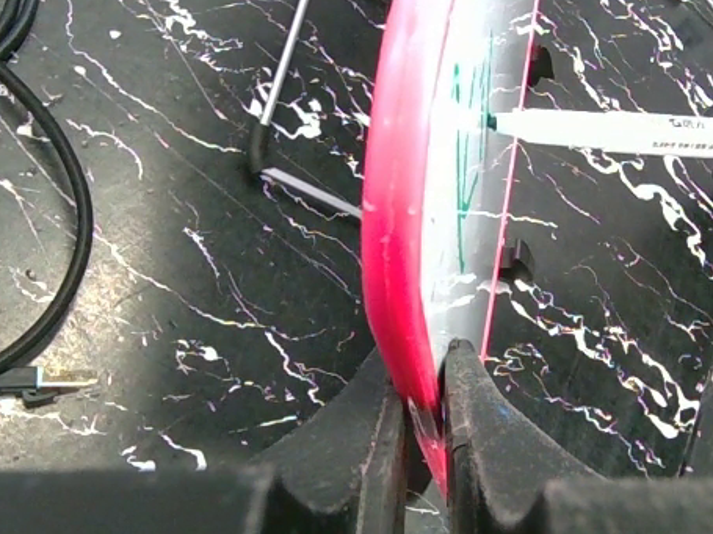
Input: In the actual world, the spot at 564,96 is how far from the spot at 63,420 in centimetres? No need to be exact. Use a full sentence.
Output: The 3D distance between the spot at 564,96 and the spot at 63,420 comes to 36 centimeters.
Input: What depth does the camera see the spot at 113,144 at in centimetres? No need to be exact. Use a full sentence.
Output: The z-distance from the camera to the spot at 113,144 is 32 centimeters.
Input: Please report how much more distance separates the camera from the spot at 588,61 than from the spot at 76,101. Report lengths in centimetres. No need to be exact. Use a full sentence.
Output: From the camera, the spot at 588,61 is more distant than the spot at 76,101 by 16 centimeters.
Input: How much more distant from the viewpoint is the spot at 564,96 than the spot at 436,415 in centimetres? No need to be exact. Use a full sentence.
Output: The depth offset of the spot at 564,96 relative to the spot at 436,415 is 35 centimeters.
